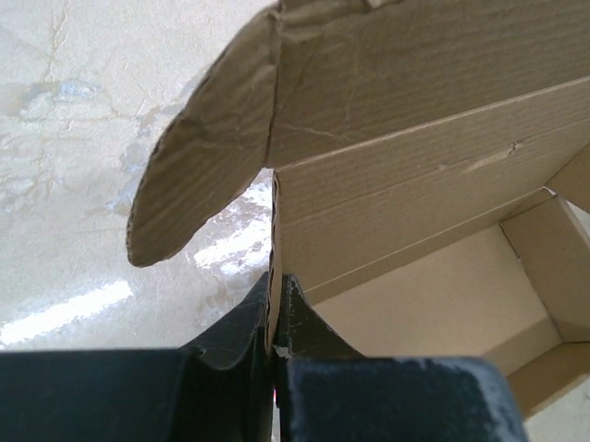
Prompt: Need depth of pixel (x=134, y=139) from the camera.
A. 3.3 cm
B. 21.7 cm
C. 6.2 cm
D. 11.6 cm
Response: B

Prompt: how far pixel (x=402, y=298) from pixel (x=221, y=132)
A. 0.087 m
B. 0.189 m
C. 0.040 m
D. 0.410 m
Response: B

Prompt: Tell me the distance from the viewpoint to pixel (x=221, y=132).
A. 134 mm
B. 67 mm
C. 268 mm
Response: B

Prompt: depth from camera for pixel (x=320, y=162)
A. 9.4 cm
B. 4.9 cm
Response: A

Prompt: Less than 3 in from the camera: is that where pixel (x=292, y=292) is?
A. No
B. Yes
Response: A

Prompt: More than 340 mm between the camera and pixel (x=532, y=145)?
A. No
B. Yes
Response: A

